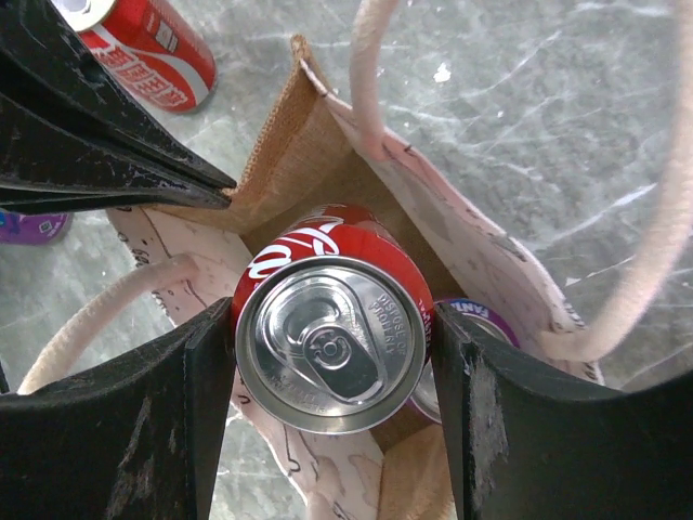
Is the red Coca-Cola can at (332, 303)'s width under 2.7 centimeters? No.
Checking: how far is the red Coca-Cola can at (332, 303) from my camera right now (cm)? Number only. 11.8
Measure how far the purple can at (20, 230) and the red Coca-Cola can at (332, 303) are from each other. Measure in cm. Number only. 32.1
